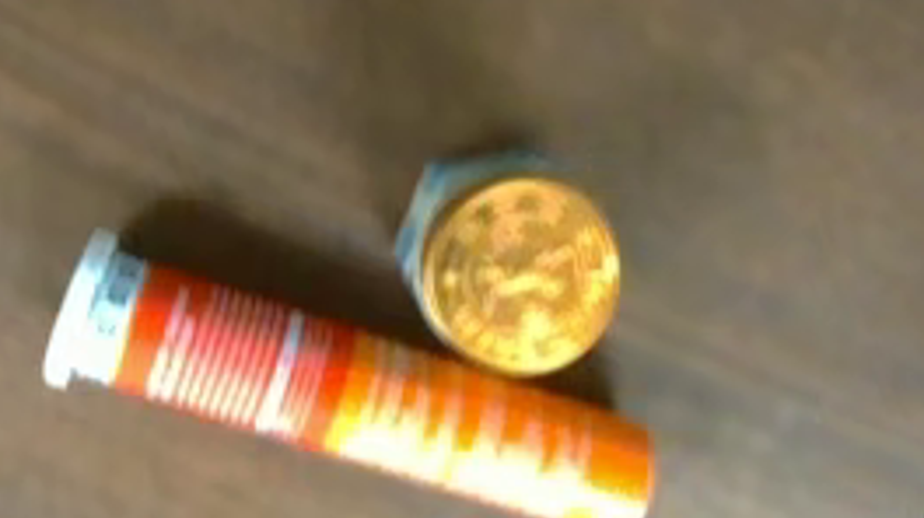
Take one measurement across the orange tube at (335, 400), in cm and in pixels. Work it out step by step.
Physical size: about 13.8 cm
Edge pixels: (63, 303), (647, 512)
Size in pixels = sqrt((647 - 63)^2 + (512 - 303)^2) = 620 px
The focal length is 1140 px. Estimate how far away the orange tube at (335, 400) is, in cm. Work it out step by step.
Depth = focal length * physical size / size in pixels = 1140 * 13.8 / 620 = 25.4 cm
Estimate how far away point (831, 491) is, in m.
0.287
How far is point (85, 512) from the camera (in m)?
0.276
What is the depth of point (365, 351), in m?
0.255
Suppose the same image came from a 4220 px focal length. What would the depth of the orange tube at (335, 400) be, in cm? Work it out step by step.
Depth = focal length * physical size / size in pixels = 4220 * 13.8 / 620 = 93.9 cm
